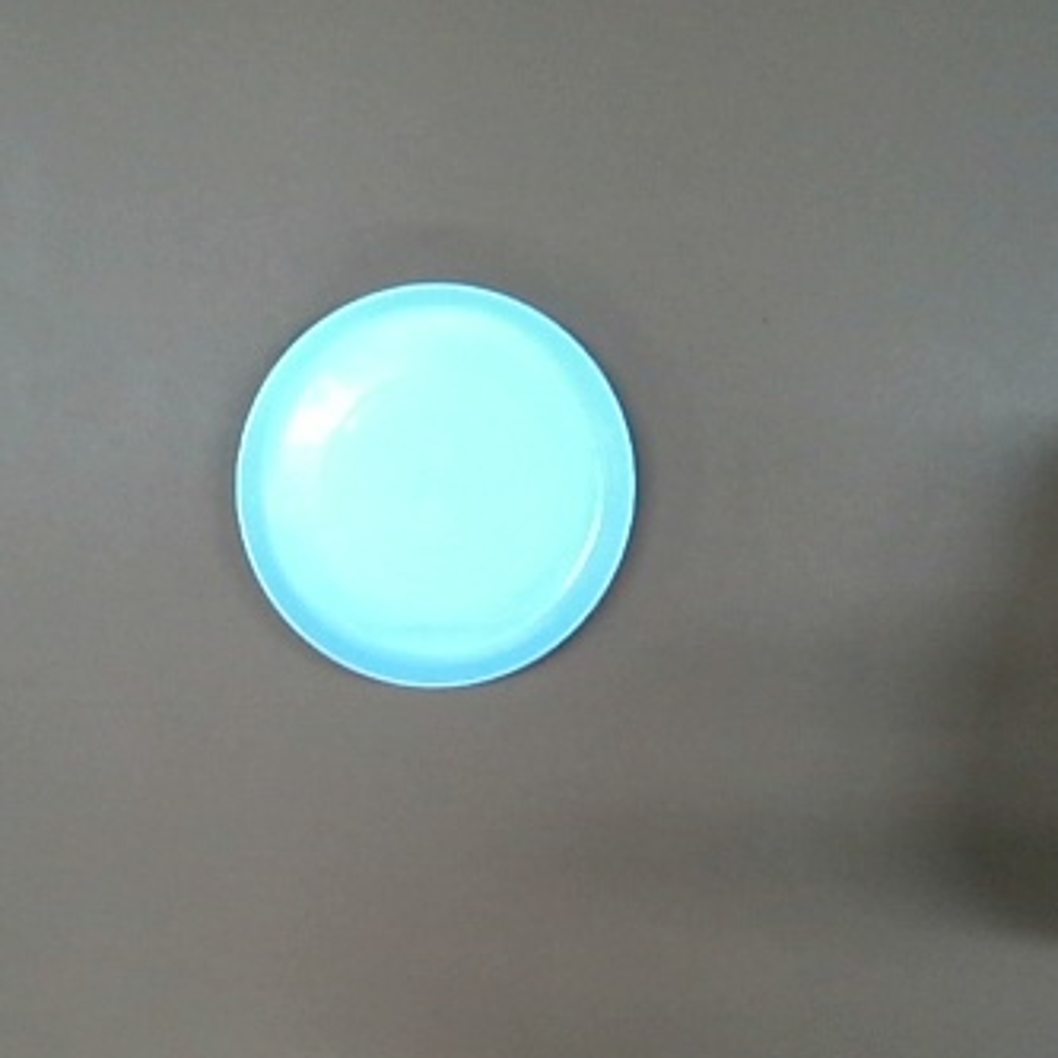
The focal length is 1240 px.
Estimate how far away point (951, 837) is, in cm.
60.6
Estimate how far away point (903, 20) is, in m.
0.543
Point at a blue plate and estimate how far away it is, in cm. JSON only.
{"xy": [440, 446], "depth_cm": 58.0}
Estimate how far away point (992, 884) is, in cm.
60.9
